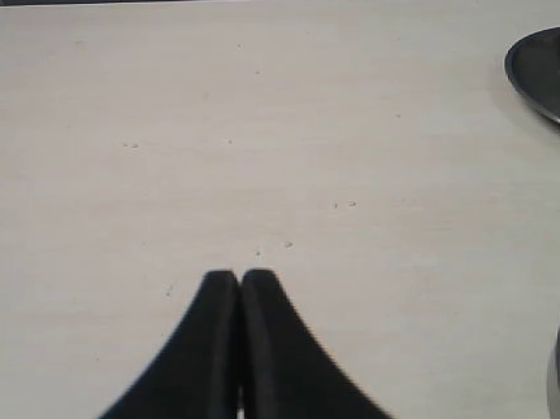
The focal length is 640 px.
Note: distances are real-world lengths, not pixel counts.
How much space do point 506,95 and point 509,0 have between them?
19.6 centimetres

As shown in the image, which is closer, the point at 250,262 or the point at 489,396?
the point at 489,396

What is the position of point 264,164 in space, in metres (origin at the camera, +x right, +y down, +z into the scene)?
(-0.011, -0.031, 0.435)

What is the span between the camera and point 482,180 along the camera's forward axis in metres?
0.42

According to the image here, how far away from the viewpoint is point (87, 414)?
0.29 metres

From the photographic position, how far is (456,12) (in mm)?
630

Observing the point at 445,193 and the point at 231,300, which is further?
the point at 445,193

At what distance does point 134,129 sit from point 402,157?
194 mm

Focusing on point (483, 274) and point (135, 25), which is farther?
point (135, 25)

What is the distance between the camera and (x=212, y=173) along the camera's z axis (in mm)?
427

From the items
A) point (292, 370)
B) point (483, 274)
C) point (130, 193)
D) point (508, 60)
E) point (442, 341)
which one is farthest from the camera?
point (508, 60)

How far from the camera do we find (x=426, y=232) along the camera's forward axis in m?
0.39

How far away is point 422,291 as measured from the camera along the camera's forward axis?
1.153 feet

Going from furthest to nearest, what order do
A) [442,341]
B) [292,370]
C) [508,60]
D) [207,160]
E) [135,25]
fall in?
[135,25] → [508,60] → [207,160] → [442,341] → [292,370]

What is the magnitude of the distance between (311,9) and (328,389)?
0.60 metres

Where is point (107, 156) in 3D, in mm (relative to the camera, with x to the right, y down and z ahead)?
(-121, -37, 439)

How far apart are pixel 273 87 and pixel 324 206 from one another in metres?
0.15

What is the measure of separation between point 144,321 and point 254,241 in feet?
0.26

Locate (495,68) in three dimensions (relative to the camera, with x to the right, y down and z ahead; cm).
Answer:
(17.9, -11.9, 54.2)

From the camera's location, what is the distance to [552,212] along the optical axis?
1.321ft

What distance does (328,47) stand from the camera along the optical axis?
570 mm

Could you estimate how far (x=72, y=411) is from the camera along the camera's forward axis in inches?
11.50

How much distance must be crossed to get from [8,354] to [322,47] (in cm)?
37.7
